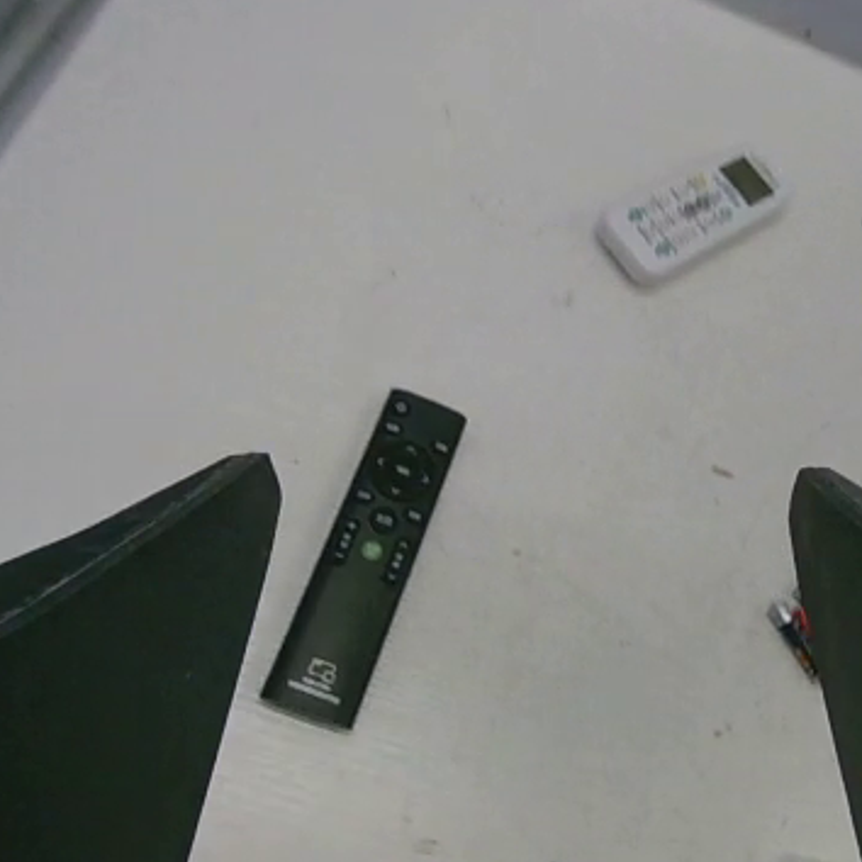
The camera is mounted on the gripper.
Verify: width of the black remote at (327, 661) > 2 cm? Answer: Yep
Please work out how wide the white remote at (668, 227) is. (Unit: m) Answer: 0.051
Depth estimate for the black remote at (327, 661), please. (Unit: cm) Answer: 39.0
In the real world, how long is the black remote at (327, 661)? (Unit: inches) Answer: 5.8
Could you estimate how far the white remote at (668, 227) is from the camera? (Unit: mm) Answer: 539
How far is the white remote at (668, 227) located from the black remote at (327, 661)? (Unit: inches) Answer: 11.6
